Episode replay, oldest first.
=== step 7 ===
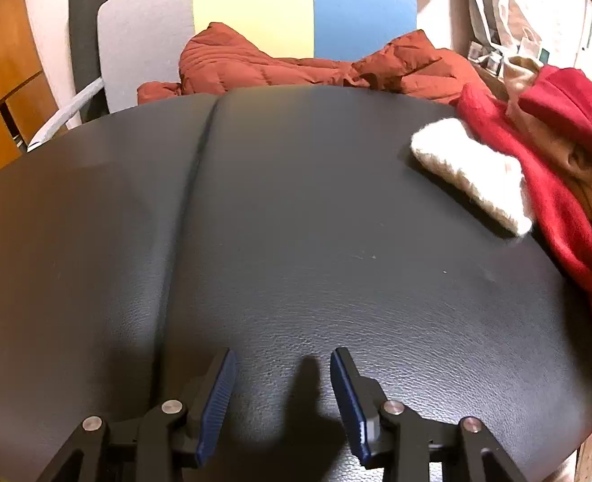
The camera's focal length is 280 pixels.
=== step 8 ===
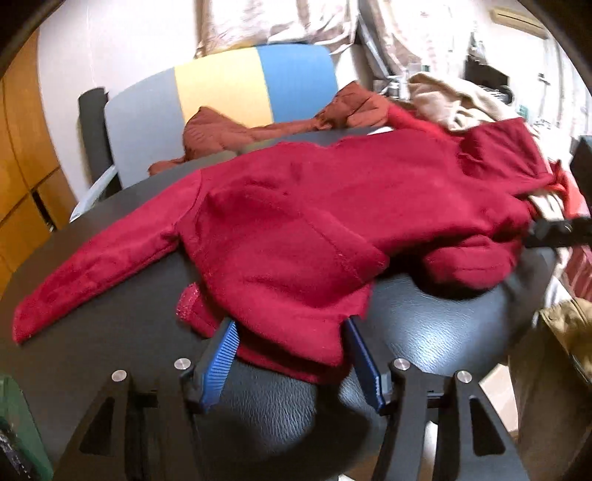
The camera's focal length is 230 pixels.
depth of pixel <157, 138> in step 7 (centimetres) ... 31.2
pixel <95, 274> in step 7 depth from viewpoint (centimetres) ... 18.4
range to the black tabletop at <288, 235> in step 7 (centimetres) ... 21.0
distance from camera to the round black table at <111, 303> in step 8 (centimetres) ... 18.7
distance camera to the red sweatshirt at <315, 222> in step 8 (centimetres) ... 14.0
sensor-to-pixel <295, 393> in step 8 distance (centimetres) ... 12.4
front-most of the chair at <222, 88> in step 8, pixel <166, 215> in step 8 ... pixel <166, 215> in step 8
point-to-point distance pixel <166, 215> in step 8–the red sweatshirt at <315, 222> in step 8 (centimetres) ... 20.7
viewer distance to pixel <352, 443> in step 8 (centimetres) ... 9.6
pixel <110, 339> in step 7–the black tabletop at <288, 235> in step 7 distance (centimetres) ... 15.3
